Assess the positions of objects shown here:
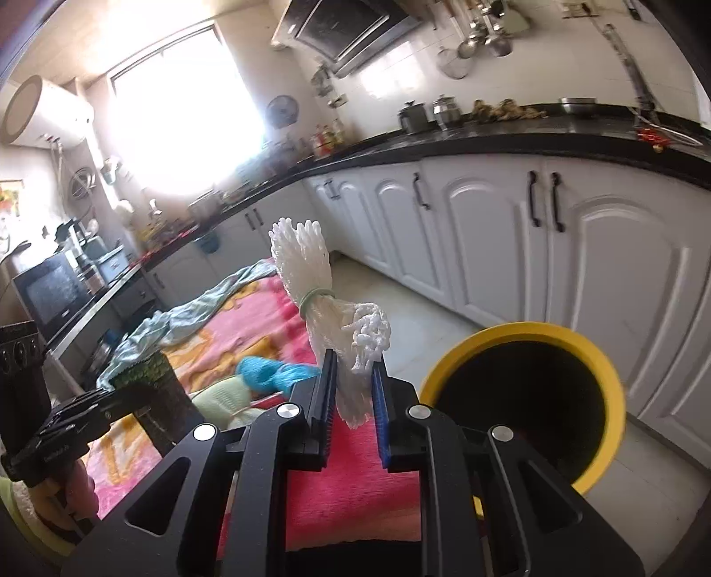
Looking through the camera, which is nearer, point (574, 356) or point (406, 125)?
point (574, 356)

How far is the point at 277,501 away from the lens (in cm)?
4.7

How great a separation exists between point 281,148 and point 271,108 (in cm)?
41.2

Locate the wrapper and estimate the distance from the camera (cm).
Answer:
(166,399), 15.4 cm

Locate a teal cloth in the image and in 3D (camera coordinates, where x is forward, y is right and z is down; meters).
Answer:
(186, 315), at (0.691, -0.489, 0.070)

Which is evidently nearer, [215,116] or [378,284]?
[378,284]

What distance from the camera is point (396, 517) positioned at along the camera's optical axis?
18.6cm

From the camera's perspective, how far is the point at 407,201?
90.9cm

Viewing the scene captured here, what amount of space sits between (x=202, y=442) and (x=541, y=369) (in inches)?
17.11

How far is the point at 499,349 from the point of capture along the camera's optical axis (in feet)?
1.165

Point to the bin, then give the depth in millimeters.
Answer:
[511,335], 344 millimeters

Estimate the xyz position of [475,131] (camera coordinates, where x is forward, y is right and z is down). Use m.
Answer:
(0.590, 0.329, -0.435)

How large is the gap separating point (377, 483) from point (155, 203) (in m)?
2.249

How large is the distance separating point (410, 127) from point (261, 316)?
117.3cm

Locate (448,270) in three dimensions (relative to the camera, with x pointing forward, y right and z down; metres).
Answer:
(0.933, 0.340, -0.075)

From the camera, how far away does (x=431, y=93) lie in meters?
1.071

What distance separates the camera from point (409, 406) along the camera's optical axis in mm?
83

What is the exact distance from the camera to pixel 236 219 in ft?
5.472

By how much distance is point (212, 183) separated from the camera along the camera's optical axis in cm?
156.4

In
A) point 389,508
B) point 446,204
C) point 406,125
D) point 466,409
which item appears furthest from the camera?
point 406,125
